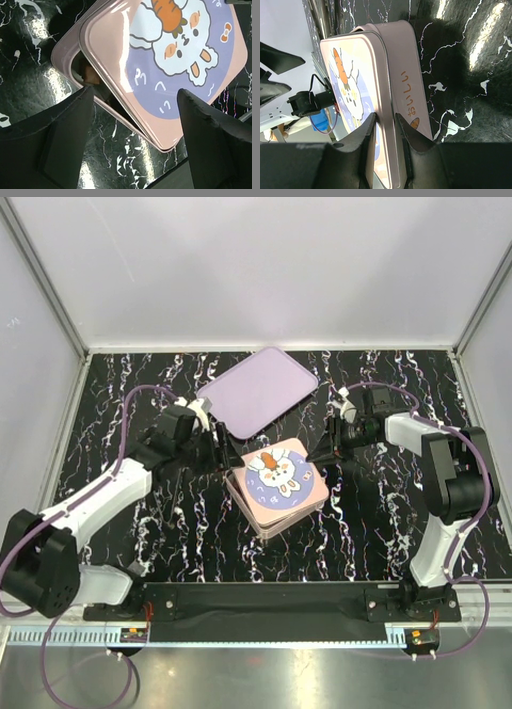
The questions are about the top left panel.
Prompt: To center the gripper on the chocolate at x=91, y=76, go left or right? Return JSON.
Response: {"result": "left"}

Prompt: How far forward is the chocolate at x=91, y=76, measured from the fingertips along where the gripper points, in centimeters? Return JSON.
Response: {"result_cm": 3.9}

